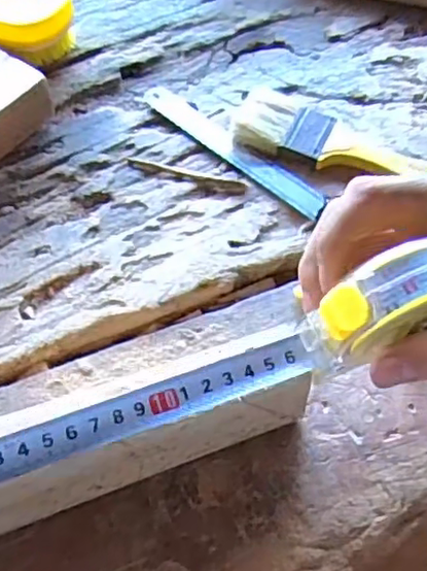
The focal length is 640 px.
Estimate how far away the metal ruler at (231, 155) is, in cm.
43.2
